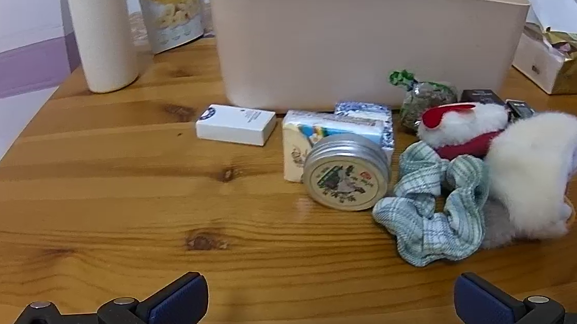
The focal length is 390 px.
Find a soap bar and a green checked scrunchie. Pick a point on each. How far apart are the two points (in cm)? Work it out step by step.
Soap bar: pixel (327, 135), depth ≈ 24.5 cm
Green checked scrunchie: pixel (431, 208), depth ≈ 22.6 cm
Offset across the image ≈ 7.7 cm
Depth offset = 24.5 − 22.6 = 1.9 cm
Distance = √(offset across the image² + depth offset²) = √(7.7² + 1.9²) = 7.9 cm
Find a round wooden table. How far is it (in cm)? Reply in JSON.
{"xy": [126, 208], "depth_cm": 24.6}
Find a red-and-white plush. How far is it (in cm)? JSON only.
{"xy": [467, 125], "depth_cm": 25.7}
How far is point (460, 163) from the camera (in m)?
0.226
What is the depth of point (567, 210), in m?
0.207
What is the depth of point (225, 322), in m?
0.190
